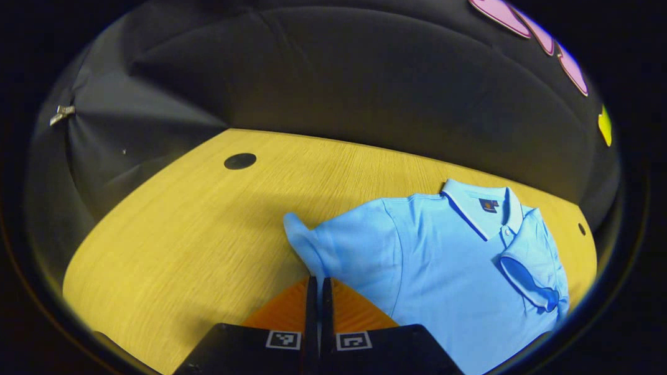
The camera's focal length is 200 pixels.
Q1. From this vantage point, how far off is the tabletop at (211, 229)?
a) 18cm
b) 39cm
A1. a)

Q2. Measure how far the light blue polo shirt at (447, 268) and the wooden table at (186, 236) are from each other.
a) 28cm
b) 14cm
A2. a)

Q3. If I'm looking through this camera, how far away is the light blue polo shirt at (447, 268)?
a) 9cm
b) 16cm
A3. b)

